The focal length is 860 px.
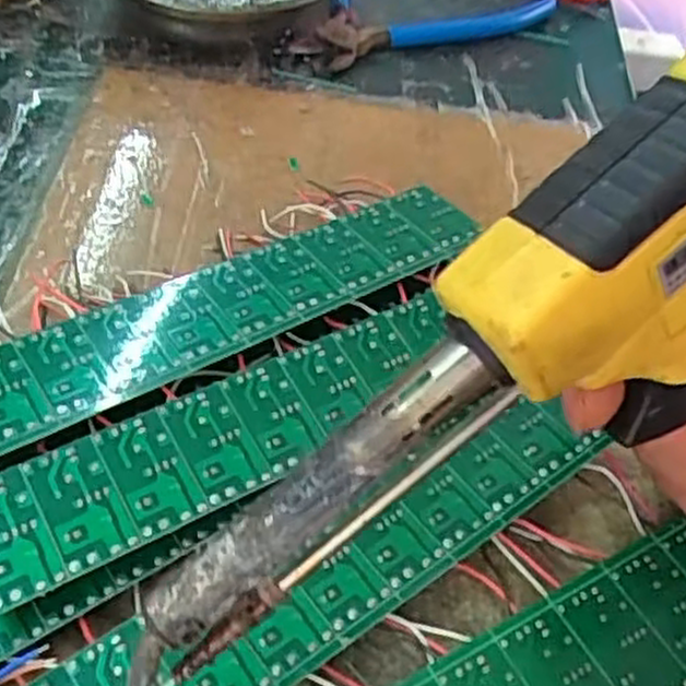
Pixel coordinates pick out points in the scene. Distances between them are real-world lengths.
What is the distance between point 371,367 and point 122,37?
249 mm

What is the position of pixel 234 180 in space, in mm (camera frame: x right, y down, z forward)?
(-46, -69, 360)

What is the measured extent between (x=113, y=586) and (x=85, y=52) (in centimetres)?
28.0

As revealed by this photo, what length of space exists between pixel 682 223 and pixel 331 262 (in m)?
0.145

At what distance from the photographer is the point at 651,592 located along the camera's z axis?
0.829 ft

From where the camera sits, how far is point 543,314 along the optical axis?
16.1 centimetres

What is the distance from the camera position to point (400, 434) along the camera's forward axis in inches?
6.76

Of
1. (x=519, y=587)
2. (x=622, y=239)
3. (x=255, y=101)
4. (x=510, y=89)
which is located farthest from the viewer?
(x=510, y=89)

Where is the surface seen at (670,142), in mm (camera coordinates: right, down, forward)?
(61, -38, 165)

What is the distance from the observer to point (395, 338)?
27.9 cm

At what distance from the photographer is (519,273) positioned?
0.543 feet

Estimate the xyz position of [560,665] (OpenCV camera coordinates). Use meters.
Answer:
(0.057, 0.086, 0.236)

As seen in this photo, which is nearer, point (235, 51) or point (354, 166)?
point (354, 166)

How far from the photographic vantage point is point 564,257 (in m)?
0.162

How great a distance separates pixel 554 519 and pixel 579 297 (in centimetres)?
13.9

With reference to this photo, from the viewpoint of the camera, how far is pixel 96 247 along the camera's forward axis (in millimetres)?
322

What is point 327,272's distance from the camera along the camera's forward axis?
0.289 metres

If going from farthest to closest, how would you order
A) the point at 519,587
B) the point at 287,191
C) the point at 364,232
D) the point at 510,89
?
the point at 510,89, the point at 287,191, the point at 364,232, the point at 519,587

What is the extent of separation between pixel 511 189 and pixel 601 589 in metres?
0.189

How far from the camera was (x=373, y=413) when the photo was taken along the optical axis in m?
0.172

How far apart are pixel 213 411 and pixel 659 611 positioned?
0.451ft

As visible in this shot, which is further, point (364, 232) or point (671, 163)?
point (364, 232)
